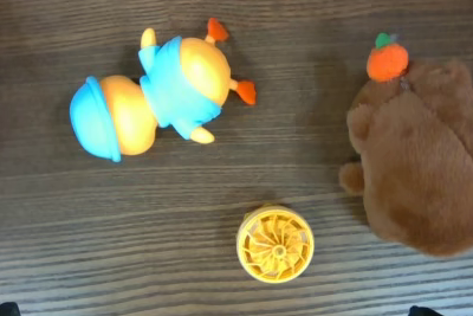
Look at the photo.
From the image, the width of the yellow disc at <273, 238> is estimated at 0.051m.
The camera sees the blue-and-orange duck toy at <121, 108> at a depth of 0.226m.
The picture puts the yellow disc at <273, 238> at a depth of 0.251m.
The depth of the brown plush at <441, 181> is 0.189m.
